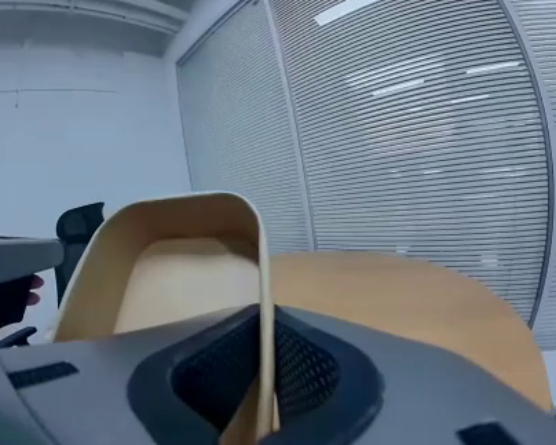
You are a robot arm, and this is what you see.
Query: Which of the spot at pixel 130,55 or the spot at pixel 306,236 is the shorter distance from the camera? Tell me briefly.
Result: The spot at pixel 306,236.
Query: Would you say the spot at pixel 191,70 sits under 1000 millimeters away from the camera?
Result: no
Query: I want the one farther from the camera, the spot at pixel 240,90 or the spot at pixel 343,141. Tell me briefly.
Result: The more distant is the spot at pixel 240,90.
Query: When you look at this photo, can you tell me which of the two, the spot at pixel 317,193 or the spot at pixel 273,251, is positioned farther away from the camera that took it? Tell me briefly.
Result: The spot at pixel 273,251 is further away.
